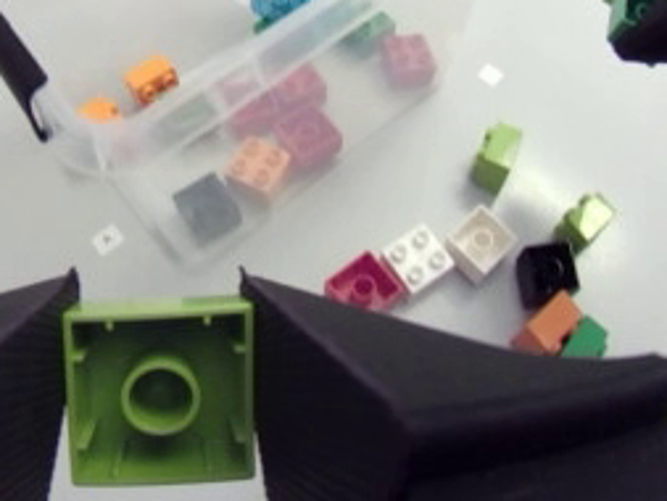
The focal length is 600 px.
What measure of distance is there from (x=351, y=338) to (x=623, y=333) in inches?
13.13

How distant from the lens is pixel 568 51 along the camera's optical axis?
1.428 ft

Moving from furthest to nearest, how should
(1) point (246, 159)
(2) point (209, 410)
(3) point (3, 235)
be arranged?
(3) point (3, 235) > (1) point (246, 159) > (2) point (209, 410)

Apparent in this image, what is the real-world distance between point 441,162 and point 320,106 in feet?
0.416

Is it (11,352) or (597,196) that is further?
(597,196)

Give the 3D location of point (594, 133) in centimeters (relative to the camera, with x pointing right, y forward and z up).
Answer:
(19.5, 40.4, 7.3)

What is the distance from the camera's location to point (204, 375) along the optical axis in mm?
102

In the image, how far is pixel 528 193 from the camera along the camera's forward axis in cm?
38.3

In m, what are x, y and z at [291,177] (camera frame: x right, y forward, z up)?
(-0.024, 0.342, 0.041)

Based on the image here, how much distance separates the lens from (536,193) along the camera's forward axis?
0.383 m

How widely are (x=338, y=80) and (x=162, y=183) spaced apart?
0.331 ft

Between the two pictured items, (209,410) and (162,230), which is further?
(162,230)

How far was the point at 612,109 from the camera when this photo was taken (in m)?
0.413

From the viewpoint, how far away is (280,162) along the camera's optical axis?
1.022 ft

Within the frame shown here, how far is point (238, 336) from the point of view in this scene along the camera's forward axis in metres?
0.101

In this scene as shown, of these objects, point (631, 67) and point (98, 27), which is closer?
point (98, 27)

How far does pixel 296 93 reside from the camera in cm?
26.3

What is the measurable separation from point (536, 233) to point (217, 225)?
0.661 feet

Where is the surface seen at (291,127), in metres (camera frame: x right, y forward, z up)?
(-0.020, 0.289, 0.060)

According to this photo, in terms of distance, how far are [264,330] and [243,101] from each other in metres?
0.132

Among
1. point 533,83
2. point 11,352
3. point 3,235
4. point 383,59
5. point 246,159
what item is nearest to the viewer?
point 11,352

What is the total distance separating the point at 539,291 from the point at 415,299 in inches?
2.91

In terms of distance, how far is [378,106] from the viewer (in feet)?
1.173
